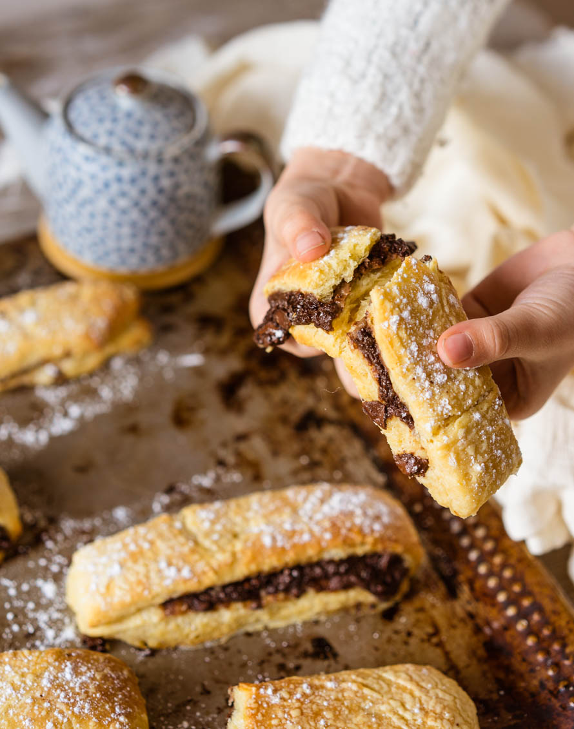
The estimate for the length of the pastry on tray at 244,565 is 0.14 meters.
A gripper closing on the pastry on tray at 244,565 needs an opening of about 0.05 meters.
